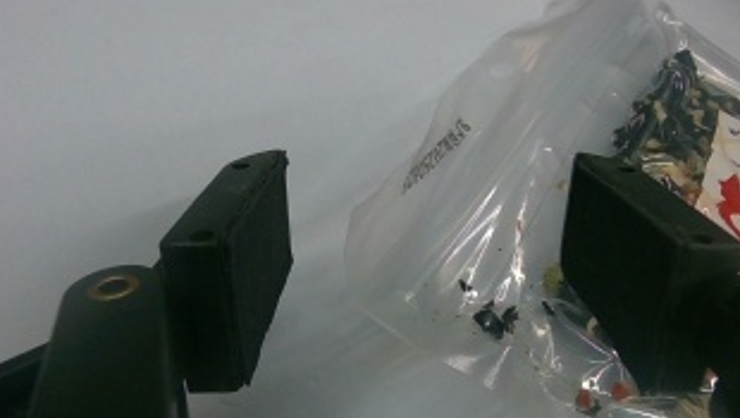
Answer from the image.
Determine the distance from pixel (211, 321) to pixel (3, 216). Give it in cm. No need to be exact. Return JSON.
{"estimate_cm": 7}
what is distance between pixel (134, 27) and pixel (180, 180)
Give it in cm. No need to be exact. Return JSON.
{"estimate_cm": 5}
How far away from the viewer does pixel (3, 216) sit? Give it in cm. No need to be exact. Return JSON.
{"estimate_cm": 11}
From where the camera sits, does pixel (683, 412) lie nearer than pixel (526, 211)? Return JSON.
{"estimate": true}
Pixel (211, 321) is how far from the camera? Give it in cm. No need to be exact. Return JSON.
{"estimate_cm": 8}
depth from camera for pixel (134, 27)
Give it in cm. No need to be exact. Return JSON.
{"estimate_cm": 15}
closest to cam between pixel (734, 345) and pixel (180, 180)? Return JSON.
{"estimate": "pixel (734, 345)"}
